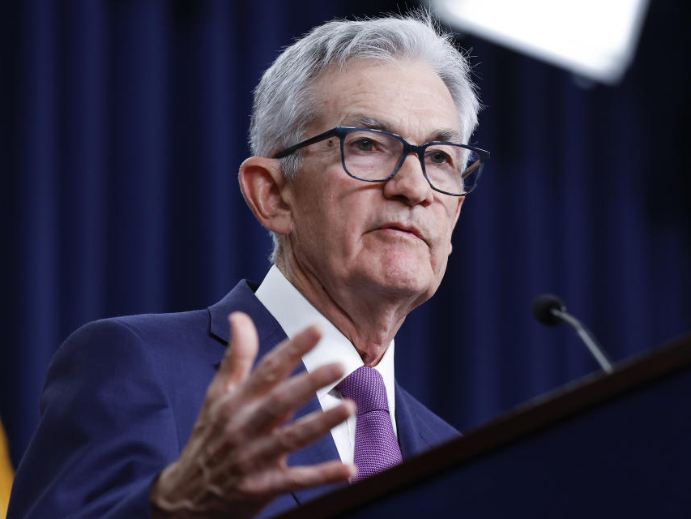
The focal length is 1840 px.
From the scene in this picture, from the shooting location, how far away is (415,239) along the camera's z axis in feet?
10.8

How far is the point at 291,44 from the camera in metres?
6.72

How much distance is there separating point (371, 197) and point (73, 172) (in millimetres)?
2551

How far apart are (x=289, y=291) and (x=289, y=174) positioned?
322 millimetres

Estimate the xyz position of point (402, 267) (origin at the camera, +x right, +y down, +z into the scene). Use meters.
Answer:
(0.10, 0.01, 3.24)

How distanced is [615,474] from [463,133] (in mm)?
2525

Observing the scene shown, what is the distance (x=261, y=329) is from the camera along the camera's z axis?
312cm

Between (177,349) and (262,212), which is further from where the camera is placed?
(262,212)

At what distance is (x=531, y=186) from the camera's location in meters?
8.27

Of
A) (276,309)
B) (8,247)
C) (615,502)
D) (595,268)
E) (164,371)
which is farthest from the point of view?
(595,268)

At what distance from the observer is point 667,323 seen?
9.10m

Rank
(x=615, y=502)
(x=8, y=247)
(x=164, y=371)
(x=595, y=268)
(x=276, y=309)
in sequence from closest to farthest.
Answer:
(x=615, y=502), (x=164, y=371), (x=276, y=309), (x=8, y=247), (x=595, y=268)

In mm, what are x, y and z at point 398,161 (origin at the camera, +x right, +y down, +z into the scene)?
(97, -178, 3351)

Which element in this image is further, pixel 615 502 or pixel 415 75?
pixel 415 75

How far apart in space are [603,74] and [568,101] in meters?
0.21

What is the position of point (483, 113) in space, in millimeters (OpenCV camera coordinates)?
(608, -642, 8131)

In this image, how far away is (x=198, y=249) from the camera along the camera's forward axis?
624 centimetres

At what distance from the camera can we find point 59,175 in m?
5.66

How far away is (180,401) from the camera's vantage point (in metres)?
2.67

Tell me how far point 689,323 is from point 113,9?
13.2 ft

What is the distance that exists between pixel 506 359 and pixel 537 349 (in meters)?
0.18

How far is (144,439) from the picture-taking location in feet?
7.79

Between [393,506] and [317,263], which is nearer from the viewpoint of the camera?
[393,506]
